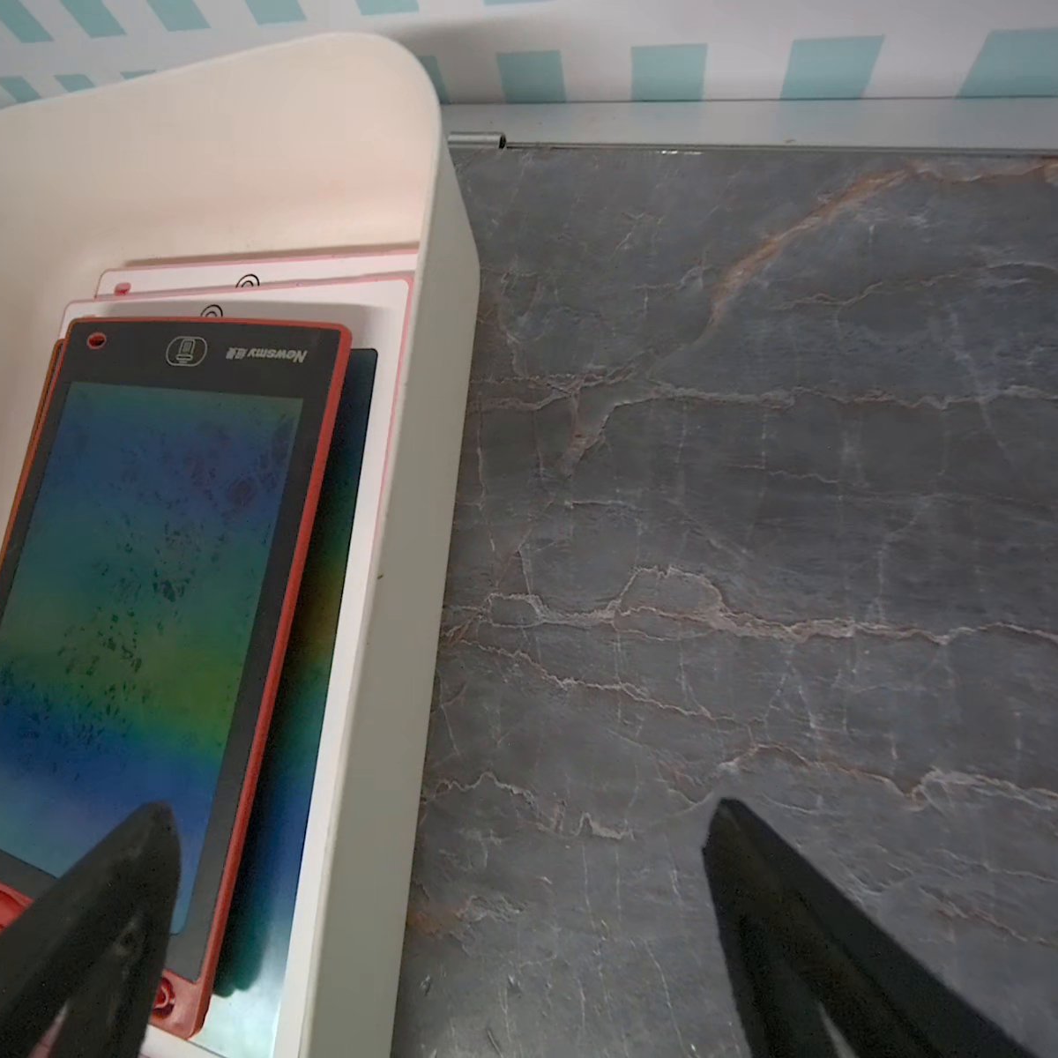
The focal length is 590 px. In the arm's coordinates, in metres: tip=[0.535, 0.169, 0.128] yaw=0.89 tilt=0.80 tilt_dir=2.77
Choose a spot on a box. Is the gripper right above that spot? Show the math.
Box: pixel (279, 148)
Where the gripper would land: (547, 779)
Gap right in the picture ≈ -0.087 m
Gap up in the picture ≈ 0.212 m
Picture right, in the arm's axes = (cos(yaw), sin(yaw)) = (cos(0.89), sin(0.89)) = (0.629, 0.777)
Picture up, in the arm's axes = (-sin(yaw), cos(yaw)) = (-0.777, 0.629)
Move = gap right × picture right + gap up × picture up = -0.087 × (0.629, 0.777) + 0.212 × (-0.777, 0.629) = (-0.219, 0.066) m
Goal = tip + move = (0.535, 0.169) + (-0.219, 0.066) = (0.316, 0.235) m
Length of the move = √((-0.219)² + 0.066²) = 0.229 m
Lined up (within 0.02 m)? 0.229 ≥ 0.02, so no
